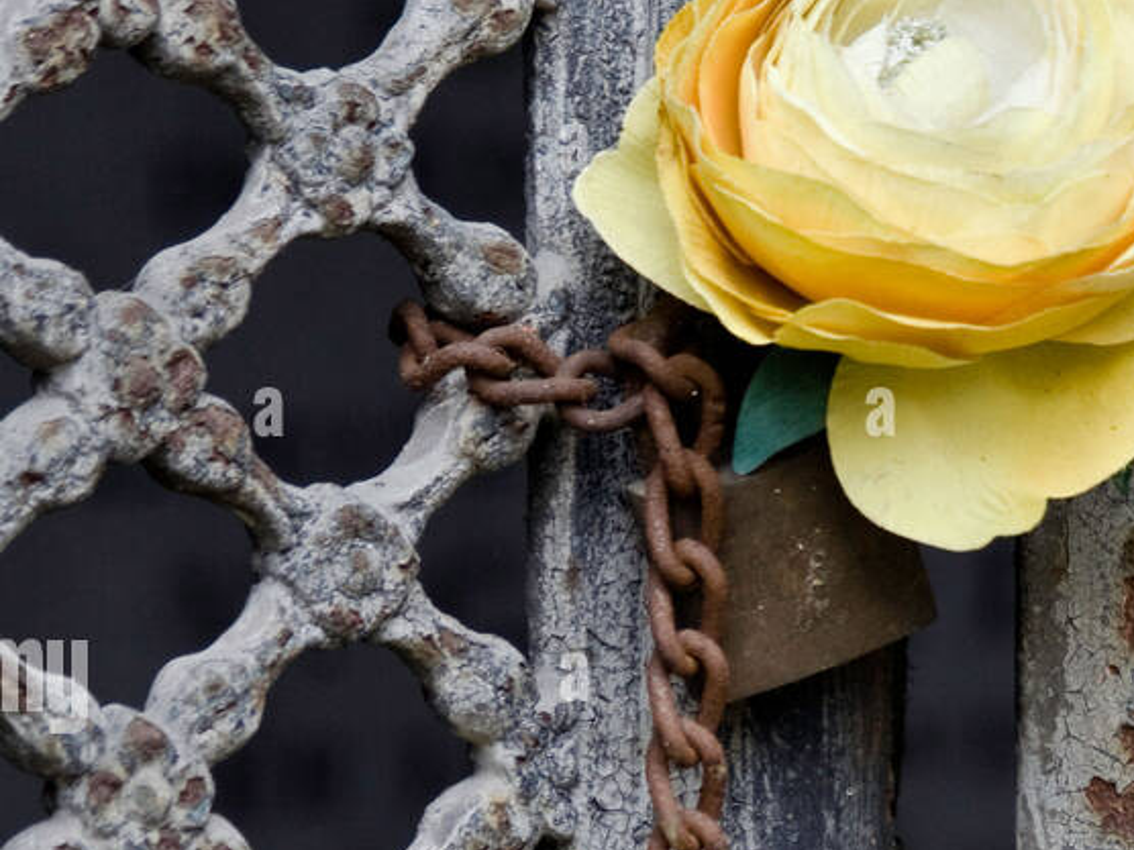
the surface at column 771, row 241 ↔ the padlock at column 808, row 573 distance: 0.059 m.
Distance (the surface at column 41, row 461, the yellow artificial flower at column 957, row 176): 0.141 m.
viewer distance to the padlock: 0.737 m.
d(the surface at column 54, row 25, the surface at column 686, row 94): 0.093 m.
